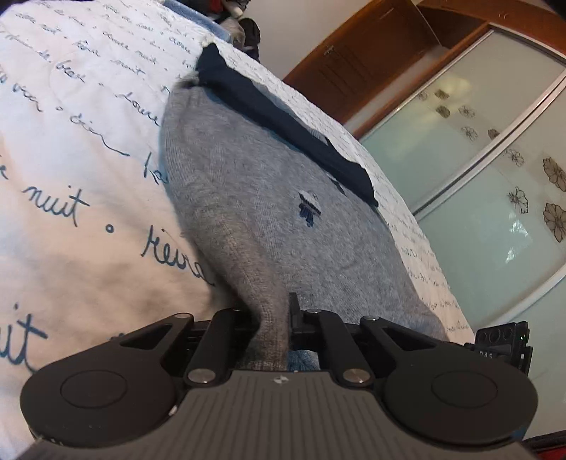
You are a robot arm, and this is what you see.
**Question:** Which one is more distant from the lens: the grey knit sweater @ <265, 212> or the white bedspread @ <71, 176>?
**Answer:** the grey knit sweater

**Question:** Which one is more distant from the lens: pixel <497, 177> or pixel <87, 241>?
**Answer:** pixel <497, 177>

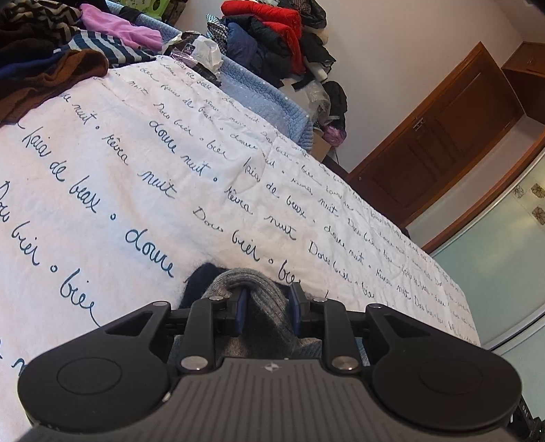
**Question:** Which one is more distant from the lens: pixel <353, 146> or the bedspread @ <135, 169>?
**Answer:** pixel <353, 146>

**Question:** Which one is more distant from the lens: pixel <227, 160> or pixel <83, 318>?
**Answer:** pixel <227, 160>

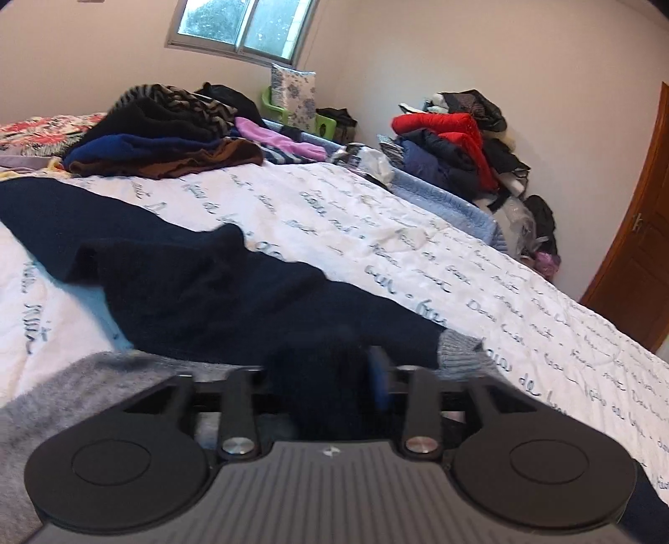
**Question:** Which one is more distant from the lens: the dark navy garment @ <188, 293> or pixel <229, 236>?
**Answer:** pixel <229, 236>

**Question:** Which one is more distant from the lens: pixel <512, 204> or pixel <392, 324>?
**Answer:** pixel <512, 204>

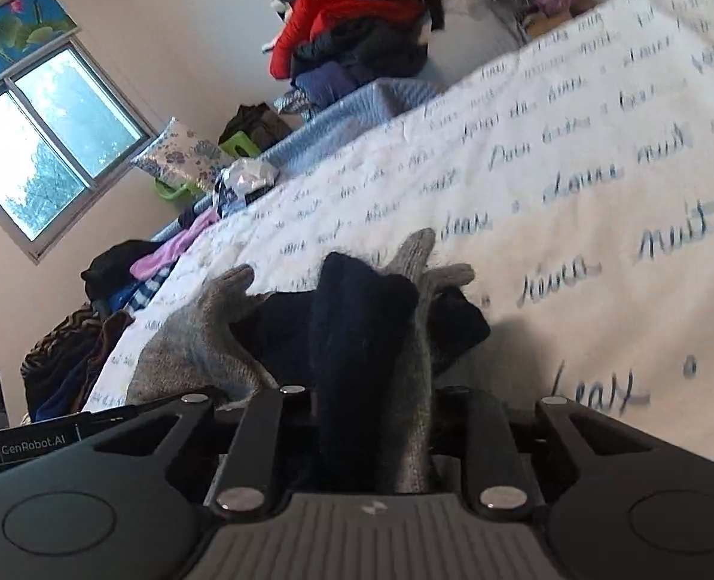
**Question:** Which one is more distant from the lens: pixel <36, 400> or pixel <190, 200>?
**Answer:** pixel <190, 200>

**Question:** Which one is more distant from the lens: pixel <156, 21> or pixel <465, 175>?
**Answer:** pixel <156, 21>

